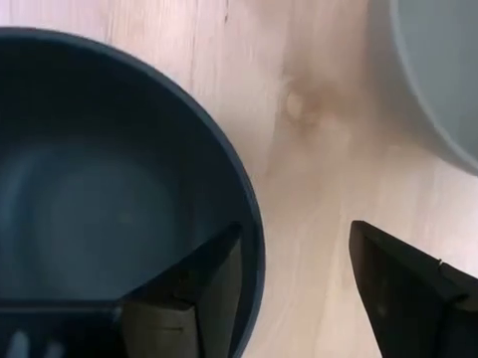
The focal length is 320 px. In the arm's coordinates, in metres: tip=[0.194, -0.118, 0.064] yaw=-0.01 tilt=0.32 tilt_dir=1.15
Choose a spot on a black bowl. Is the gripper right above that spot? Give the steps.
Black bowl: pixel (94, 178)
Spot straight below the gripper: (262, 206)
Offset right in the image ≈ -0.091 m
Offset up in the image ≈ 0.018 m
Image right, in the arm's axes = (cos(yaw), sin(yaw)) = (cos(-0.01), sin(-0.01)) = (1.000, -0.010)
Image up, in the arm's axes = (-sin(yaw), cos(yaw)) = (0.010, 1.000)
Move = offset right · image right + offset up · image up = -0.091 · (1.000, -0.010) + 0.018 · (0.010, 1.000) = (-0.091, 0.019) m
Target = tip + move = (0.194, -0.118) + (-0.091, 0.019) = (0.103, -0.099) m
Distance to move = √((-0.091)² + 0.019²) = 0.093 m
Lined up (within 0.02 m)? 0.093 ≥ 0.02, so no
